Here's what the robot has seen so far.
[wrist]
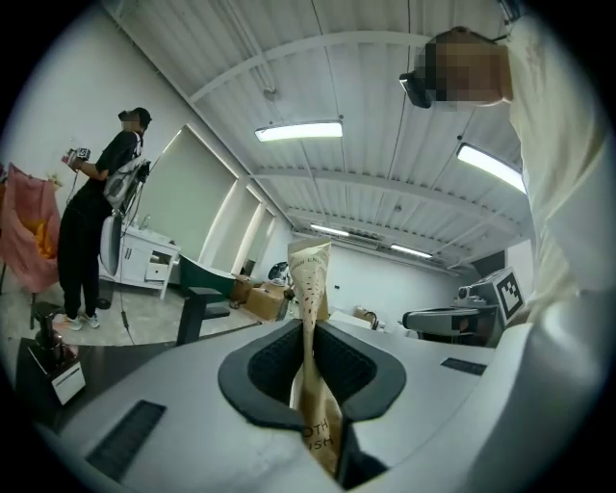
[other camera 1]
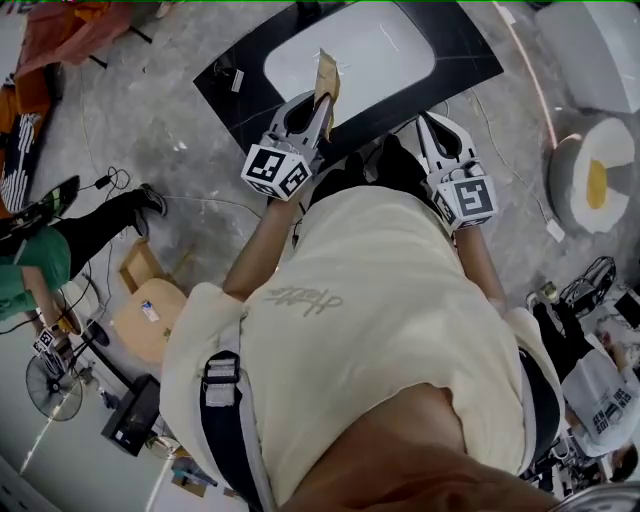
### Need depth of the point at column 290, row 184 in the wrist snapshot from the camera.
11.5 feet

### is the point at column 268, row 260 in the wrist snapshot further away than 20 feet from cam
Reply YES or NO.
NO

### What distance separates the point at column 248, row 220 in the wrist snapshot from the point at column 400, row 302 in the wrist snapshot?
18.2 feet

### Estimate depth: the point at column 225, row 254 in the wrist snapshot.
11.1 feet

